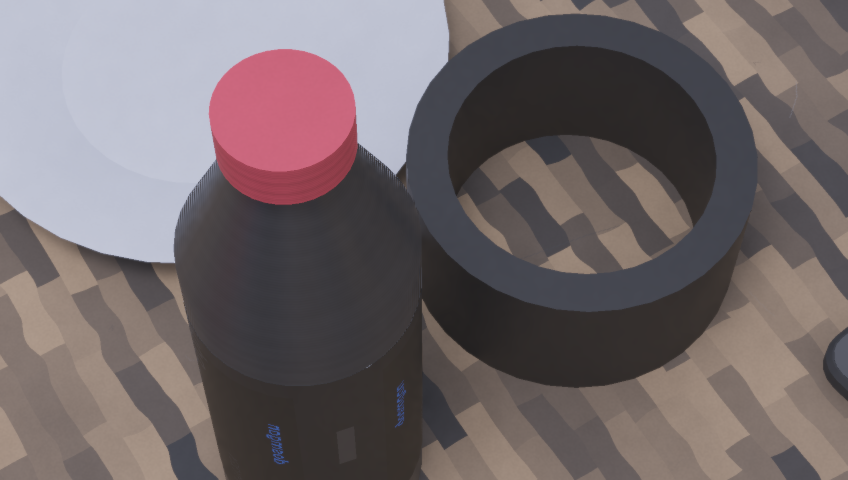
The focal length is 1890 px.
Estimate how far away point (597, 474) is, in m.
0.54
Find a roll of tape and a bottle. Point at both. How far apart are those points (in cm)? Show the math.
Roll of tape: pixel (601, 101), depth ≈ 57.6 cm
Bottle: pixel (302, 282), depth ≈ 40.8 cm
Gap in the image plane ≈ 9.5 cm
Depth gap = 57.6 - 40.8 = 16.8 cm
Straight-line distance = sqrt(gap in the image plane^2 + depth gap^2) = sqrt(9.5^2 + 16.8^2) = 19.3 cm
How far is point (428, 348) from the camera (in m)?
0.56
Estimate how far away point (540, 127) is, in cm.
58.9
